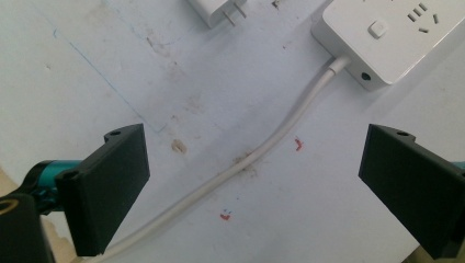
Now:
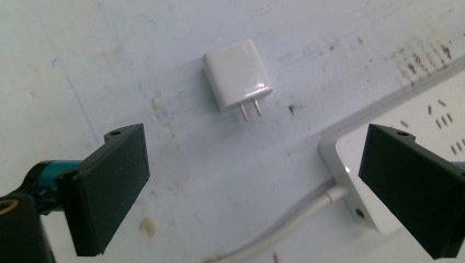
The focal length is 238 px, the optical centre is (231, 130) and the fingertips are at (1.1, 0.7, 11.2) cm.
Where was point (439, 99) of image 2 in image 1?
out of view
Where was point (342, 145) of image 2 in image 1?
[330, 14]
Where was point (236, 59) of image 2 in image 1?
out of view
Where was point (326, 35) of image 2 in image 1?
out of view
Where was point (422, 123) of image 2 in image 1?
out of view
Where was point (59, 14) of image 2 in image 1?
out of view
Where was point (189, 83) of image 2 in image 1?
[174, 12]
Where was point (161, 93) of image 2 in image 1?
[153, 29]
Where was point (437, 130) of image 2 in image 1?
out of view
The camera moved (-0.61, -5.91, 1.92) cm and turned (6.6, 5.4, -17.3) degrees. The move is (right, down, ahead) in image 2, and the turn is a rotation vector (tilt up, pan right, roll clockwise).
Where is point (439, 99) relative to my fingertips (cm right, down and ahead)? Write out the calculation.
Match in image 1: out of view, so can't triangulate
Depth ≈ 20.5 cm
Right of the camera ≈ 18.1 cm
Down from the camera ≈ -2.8 cm
Offset = (right, down, depth) - fingertips = (18.1, -2.8, 20.5) - (1.1, 0.7, 11.2) = (17.0, -3.5, 9.3) cm
Between the fingers? no
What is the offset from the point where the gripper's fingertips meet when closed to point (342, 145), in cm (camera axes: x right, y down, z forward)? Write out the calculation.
Match in image 1: (330, 14)
Lens distortion: small
With the camera's turn undone = (330, 14) rotated by (-6.6, -5.4, 17.3) degrees = (325, 78)
Disparity in y = 78 - 145 = -67 px
Pixels from centre = 78 - 130 = -52 px
Depth = (focal length × move down - pixels from centre × move ahead) / disparity = (238 × (-5.91) - (-52) × 1.92) / (-67) = (-1406.58 - (-99.84)) / (-67) = -1306.74 / (-67) = 19.5 cm
Right of the camera = (x - centre x) × depth / focal length = (342 - 231) × 19.5 / 238 = 9.1 cm
Down from the camera = (y - centre y) × depth / focal length = (145 - 130) × 19.5 / 238 = 1.2 cm
Offset = (right, down, depth) - fingertips = (9.1, 1.2, 19.5) - (1.1, 0.7, 11.2) = (8.0, 0.5, 8.3) cm
Between the fingers? no
